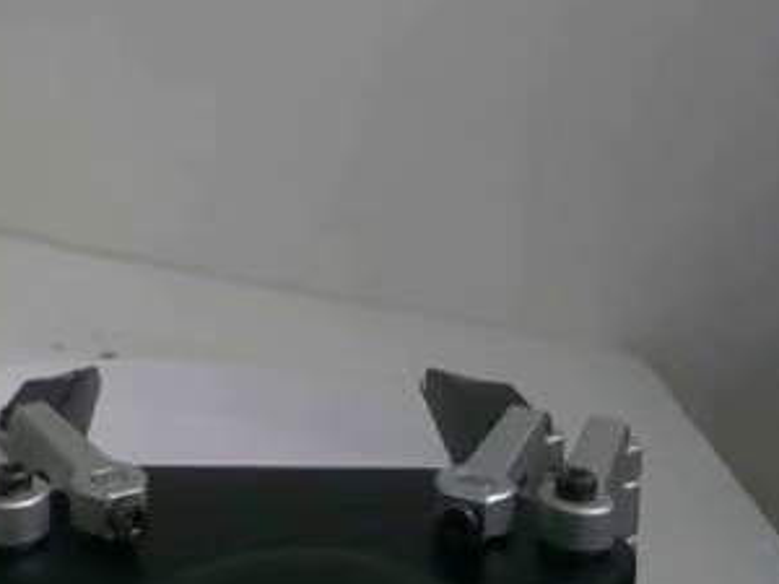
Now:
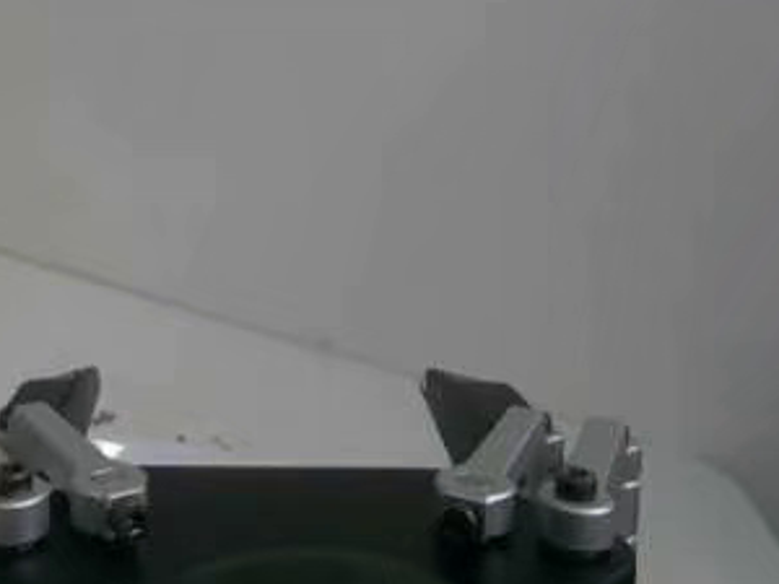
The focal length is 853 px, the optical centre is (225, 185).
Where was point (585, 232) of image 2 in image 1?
[503, 164]
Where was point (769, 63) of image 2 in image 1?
[641, 6]
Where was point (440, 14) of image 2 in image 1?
out of view
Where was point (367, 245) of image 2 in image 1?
[318, 194]
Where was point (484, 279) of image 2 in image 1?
[422, 214]
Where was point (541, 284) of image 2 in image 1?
[470, 213]
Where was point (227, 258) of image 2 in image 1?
[196, 219]
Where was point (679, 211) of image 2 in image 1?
[579, 139]
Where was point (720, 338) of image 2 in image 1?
[624, 244]
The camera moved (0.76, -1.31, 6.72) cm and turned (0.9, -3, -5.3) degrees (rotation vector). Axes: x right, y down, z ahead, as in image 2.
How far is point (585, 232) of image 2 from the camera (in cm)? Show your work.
Same point in image 1: (503, 164)
Lens distortion: small
Without the rotation = (503, 164) rotated by (-0.9, 3, 5.3) degrees = (553, 205)
Shift in x = 553 - 585 = -32 px
Pixels from centre = 553 - 225 = 328 px
Depth = (focal length * move right - pixels from centre * move ahead) / shift = (853 * 0.76 - 328 * 6.72) / (-32) = (648.28 - 2204.16) / (-32) = -1555.88 / (-32) = 48.6 cm
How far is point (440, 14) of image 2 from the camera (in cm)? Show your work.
Same point in image 1: out of view, so can't triangulate
Estimated depth: about 47.4 cm
